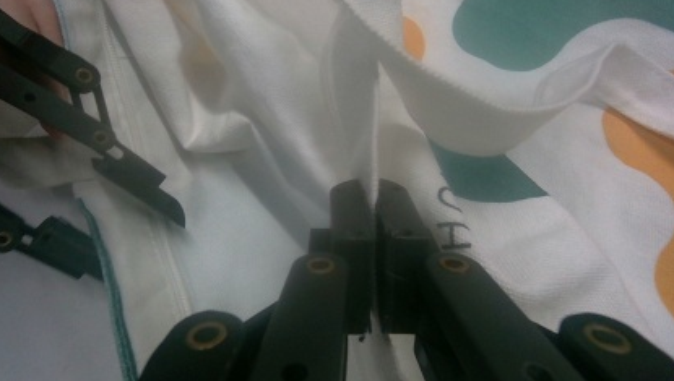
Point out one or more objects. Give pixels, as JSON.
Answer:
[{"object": "white fabric", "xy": [359, 117]}]

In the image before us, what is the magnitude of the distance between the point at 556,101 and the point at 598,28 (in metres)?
0.045

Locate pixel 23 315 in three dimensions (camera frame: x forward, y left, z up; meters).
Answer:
(0.154, 0.139, -0.055)

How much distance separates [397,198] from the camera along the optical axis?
9.3 centimetres

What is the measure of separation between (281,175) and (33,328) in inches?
4.98

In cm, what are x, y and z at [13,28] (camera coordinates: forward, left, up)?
(11.9, 11.1, 5.6)

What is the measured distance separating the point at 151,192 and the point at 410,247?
11.1 cm

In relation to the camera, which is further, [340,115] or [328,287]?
[340,115]

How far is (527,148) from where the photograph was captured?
16.9cm

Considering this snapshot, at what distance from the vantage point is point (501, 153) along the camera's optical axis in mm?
162

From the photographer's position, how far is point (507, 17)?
0.196 metres

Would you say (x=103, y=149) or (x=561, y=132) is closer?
(x=103, y=149)

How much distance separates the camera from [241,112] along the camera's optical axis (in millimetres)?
157

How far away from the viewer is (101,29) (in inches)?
6.79

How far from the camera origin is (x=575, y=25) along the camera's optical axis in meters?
0.181

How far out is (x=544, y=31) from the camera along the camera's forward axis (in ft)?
0.614
